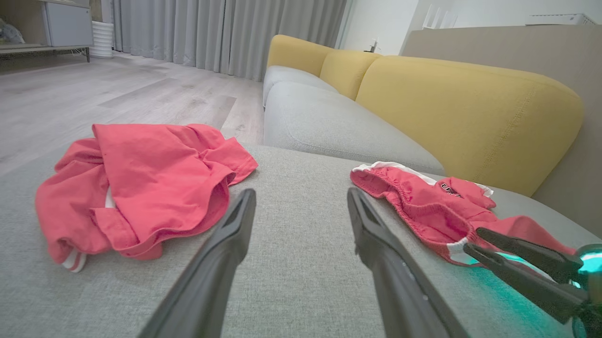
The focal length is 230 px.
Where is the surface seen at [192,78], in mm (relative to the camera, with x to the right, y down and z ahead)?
(-1231, -1130, 2531)

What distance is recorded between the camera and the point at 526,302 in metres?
0.228

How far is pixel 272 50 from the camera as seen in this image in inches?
102.64

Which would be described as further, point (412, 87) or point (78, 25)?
point (78, 25)

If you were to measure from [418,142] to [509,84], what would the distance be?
0.350m

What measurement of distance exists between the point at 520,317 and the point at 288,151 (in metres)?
0.384

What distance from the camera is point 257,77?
11.385 ft

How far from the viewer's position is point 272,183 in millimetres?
307

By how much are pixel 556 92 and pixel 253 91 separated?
2.581 metres

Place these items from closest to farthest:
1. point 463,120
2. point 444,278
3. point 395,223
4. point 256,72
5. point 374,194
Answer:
1. point 444,278
2. point 395,223
3. point 374,194
4. point 463,120
5. point 256,72

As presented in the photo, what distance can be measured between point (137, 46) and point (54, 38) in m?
1.504

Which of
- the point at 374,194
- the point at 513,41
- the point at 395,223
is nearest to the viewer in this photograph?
the point at 395,223

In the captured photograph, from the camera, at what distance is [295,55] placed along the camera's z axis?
2.595 metres

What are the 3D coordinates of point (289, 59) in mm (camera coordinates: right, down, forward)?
(-146, -1374, 2614)

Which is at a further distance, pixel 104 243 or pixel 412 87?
pixel 412 87

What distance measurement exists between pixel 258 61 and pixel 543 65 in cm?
326.7

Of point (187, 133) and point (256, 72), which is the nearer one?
point (187, 133)

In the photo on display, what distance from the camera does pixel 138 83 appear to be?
6.237 feet

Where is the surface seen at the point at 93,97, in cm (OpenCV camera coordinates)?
(-134.8, -52.7, 141.8)

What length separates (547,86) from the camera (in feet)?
1.998

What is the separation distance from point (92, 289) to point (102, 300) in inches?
0.47

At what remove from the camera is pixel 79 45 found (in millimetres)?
1963

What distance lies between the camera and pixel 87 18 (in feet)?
6.467
